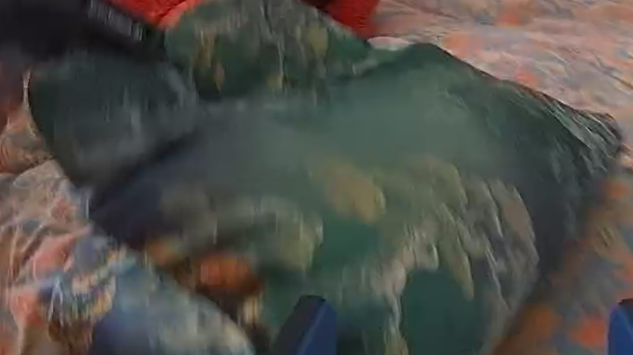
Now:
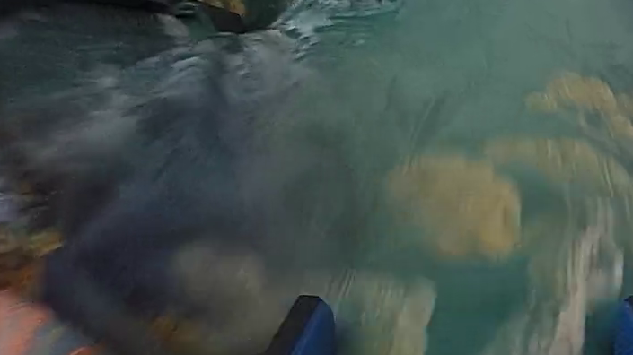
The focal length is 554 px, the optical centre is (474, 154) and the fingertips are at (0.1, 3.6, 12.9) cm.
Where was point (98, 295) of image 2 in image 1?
[133, 345]
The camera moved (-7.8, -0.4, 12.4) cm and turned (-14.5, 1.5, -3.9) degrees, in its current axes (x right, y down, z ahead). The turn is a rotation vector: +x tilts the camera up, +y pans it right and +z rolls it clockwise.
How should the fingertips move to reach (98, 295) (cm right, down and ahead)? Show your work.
Same point in image 1: (133, 345)
Lens distortion: too large to triangulate
Estimated depth ~ 11.4 cm
Right of the camera ~ -9.6 cm
Down from the camera ~ 3.6 cm
Offset = (right, down, depth) - fingertips = (-9.6, 3.6, 11.4) - (0.1, 3.6, 12.9) = (-9.7, 0.0, -1.5) cm
Between the fingers? no
